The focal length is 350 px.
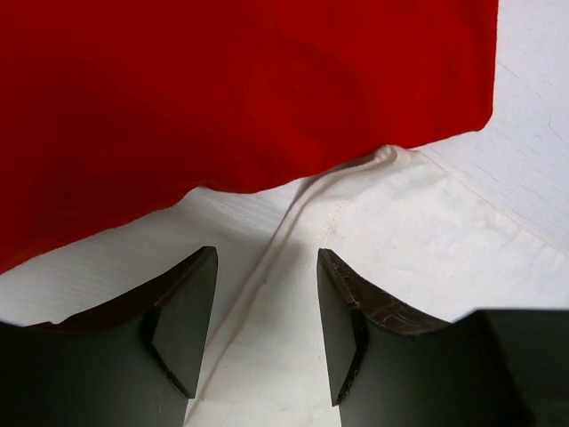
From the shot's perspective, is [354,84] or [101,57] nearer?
[101,57]

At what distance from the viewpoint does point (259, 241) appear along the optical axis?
163mm

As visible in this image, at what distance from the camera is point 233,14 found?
0.321 ft

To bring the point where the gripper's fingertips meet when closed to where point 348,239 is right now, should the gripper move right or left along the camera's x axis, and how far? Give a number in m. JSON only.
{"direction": "right", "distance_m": 0.040}

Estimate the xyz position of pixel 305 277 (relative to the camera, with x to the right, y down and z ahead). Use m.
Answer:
(0.014, 0.030, 0.174)

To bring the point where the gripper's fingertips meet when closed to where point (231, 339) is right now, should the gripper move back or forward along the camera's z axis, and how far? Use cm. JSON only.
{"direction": "forward", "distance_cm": 2.2}

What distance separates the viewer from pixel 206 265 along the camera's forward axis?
0.13 m

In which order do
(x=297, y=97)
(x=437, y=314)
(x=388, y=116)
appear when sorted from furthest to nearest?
(x=437, y=314), (x=388, y=116), (x=297, y=97)

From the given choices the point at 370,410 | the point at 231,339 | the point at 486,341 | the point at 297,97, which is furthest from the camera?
the point at 231,339

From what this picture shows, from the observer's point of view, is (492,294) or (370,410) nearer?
(370,410)

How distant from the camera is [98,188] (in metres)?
0.11

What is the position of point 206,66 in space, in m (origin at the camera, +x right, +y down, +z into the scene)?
(-0.020, -0.043, 0.100)

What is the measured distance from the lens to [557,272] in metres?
0.22

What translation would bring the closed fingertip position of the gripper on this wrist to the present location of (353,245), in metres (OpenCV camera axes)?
(0.044, -0.002, 0.027)

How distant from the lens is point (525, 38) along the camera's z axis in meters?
0.17

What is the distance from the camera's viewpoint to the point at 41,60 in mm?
86

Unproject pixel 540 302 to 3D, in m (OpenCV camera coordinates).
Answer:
(0.171, 0.055, 0.224)

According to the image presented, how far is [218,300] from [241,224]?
0.04 m

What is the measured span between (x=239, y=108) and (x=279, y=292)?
9.6cm

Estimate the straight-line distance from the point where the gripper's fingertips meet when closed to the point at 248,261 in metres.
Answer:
0.02

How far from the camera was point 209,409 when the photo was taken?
0.585 ft

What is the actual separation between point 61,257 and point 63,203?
41mm

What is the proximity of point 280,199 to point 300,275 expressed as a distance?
0.131 feet

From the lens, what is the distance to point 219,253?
159 millimetres

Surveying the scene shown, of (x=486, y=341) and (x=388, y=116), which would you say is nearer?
(x=486, y=341)

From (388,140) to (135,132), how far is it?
0.10m

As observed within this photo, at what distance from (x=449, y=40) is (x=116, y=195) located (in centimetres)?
13.7
